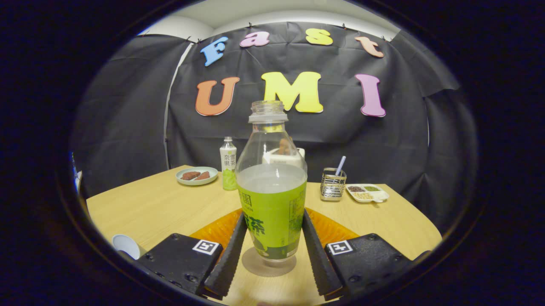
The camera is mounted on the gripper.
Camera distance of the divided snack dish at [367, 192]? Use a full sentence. Along the camera's viewing axis, the divided snack dish at [367, 192] is 422 millimetres out.
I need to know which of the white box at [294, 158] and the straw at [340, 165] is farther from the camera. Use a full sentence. Comparing the straw at [340, 165] and the white box at [294, 158], the more distant object is the straw.
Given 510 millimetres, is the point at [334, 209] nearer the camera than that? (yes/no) Yes
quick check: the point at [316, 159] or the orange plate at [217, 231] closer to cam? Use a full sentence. Between the orange plate at [217, 231] and the point at [316, 159], the nearer to the camera turns out to be the orange plate at [217, 231].
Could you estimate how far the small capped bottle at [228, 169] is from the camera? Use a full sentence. The small capped bottle at [228, 169] lies at roughly 473 millimetres from the camera.
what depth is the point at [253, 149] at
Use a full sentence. The distance from the camera to the point at [253, 149] is 108 millimetres.
